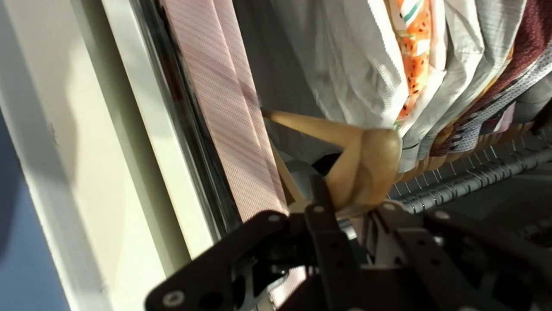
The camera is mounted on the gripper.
(1) Estimate how far from the lens the point at 42,87 is. Measure in centimetres.
Solution: 12.3
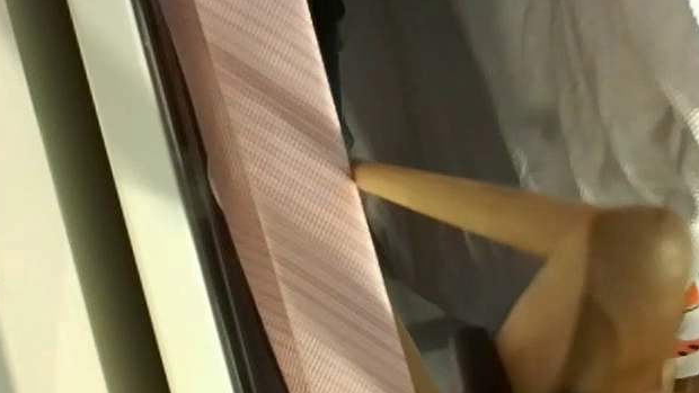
(2) Estimate how far from the lens the point at 123,212 is. Measure in centimetres.
Solution: 25.3
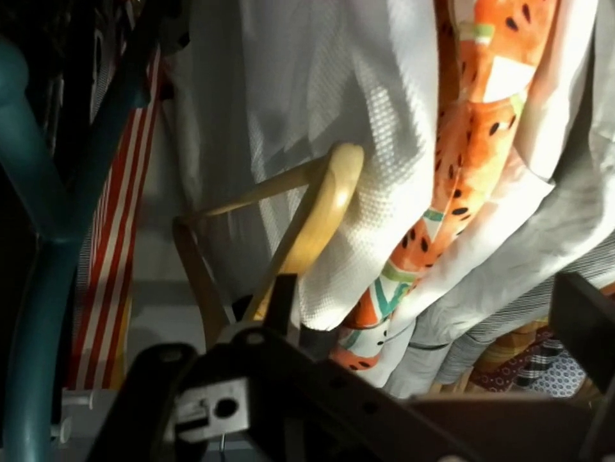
(3) Estimate how far from the lens the teal post @ 38,334 is. Measure in centimetres.
Solution: 22.7
